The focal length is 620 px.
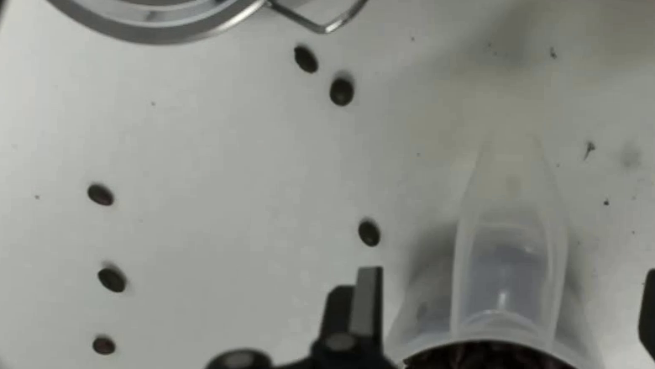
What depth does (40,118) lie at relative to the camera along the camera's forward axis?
0.896ft

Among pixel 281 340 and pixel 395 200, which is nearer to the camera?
pixel 395 200

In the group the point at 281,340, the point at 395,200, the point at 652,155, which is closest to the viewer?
the point at 652,155

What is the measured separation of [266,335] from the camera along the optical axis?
0.913 feet

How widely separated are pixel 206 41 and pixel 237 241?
0.268 feet

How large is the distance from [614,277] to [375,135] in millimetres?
107

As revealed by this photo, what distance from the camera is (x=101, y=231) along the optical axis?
0.284 meters

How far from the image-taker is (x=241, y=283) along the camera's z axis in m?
0.273

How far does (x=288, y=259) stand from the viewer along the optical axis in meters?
0.262

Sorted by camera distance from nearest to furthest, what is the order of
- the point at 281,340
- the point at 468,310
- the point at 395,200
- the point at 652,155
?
1. the point at 468,310
2. the point at 652,155
3. the point at 395,200
4. the point at 281,340

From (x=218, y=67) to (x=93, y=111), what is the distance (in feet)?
0.194

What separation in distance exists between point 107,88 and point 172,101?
28 mm

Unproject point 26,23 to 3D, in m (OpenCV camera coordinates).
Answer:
(-0.116, -0.062, 0.261)

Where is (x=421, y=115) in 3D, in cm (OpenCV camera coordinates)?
(3.5, -2.5, 22.7)

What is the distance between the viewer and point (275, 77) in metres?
0.239

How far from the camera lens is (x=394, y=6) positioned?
219 mm

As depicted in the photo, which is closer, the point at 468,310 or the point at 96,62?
the point at 468,310

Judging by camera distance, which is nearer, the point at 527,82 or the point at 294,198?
the point at 527,82

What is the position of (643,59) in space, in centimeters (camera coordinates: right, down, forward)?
(10.7, -4.3, 20.1)

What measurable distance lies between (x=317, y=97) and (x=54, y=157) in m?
0.121

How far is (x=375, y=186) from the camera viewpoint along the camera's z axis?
241mm

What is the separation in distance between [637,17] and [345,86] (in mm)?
103

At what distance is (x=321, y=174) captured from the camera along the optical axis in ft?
0.807
